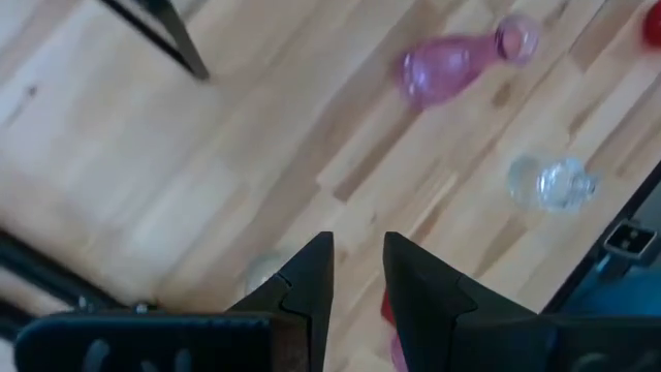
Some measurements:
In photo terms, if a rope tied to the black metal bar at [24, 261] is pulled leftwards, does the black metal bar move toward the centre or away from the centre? away from the centre
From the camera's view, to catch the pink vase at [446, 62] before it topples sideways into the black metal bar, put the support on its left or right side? left
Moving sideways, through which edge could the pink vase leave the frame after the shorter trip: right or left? right
